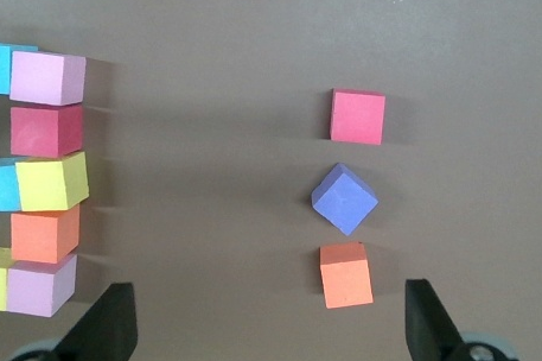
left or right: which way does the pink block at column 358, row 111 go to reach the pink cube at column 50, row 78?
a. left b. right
a

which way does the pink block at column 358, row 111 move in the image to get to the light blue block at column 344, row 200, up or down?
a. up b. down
b

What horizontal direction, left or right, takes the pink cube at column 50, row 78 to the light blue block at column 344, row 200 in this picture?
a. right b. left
a

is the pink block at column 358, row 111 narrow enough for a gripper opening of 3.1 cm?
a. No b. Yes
a

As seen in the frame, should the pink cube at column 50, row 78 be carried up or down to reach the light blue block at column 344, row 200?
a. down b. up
a

